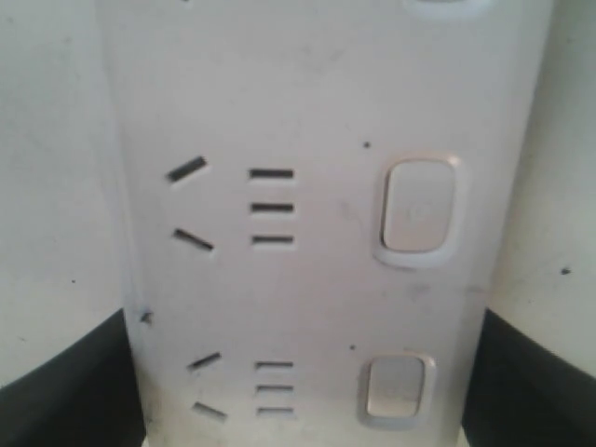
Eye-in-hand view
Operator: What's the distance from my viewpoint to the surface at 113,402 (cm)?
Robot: I'd estimate 8.0 centimeters.
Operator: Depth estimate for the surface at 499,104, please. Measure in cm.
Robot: Roughly 6.2 centimeters.
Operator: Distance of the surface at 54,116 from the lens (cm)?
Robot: The surface at 54,116 sits about 10.2 centimeters away.
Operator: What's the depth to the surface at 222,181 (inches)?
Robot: The depth is 2.6 inches.
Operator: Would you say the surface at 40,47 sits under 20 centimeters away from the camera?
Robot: Yes
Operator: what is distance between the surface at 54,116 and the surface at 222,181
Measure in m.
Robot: They're about 0.057 meters apart.
